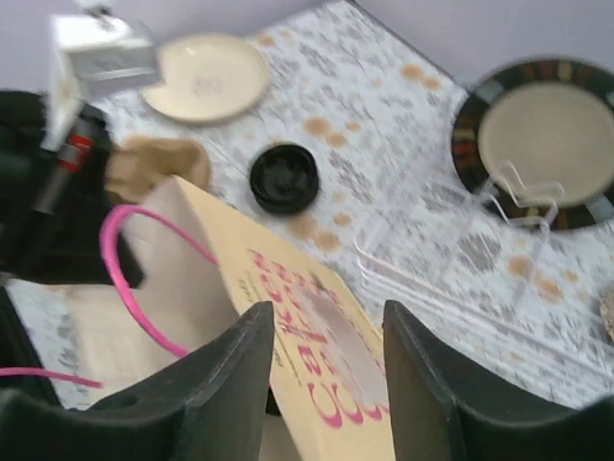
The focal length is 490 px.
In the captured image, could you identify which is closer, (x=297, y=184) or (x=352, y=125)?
(x=297, y=184)

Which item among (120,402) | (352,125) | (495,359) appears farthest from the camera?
(352,125)

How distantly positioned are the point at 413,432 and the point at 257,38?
2.826 feet

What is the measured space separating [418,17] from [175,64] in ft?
1.346

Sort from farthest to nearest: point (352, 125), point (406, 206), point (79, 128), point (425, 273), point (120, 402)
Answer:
point (352, 125), point (406, 206), point (425, 273), point (79, 128), point (120, 402)

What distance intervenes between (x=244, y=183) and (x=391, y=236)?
21.4 cm

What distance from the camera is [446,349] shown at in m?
0.101

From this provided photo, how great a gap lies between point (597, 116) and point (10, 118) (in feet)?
1.706

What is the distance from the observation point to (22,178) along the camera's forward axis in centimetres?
26.0

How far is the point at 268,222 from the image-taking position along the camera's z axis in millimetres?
639

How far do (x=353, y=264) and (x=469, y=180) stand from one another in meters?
0.188

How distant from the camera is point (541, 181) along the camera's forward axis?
0.575 m

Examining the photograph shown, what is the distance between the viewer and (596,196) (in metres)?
0.545

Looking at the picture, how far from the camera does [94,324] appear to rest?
1.101 ft

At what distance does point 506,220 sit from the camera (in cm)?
61.8

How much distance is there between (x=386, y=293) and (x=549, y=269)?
21.2 cm

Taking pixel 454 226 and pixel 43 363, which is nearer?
pixel 43 363

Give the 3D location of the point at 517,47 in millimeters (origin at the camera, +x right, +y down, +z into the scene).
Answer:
(304, -265, 691)

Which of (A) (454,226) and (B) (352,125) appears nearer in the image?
(A) (454,226)

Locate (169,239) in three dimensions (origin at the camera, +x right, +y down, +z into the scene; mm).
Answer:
(-95, 7, 343)

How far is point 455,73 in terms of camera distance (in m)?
0.805

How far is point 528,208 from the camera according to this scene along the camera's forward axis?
596 mm

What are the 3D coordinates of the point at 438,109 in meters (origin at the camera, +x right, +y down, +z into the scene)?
(0.206, -0.189, 0.754)
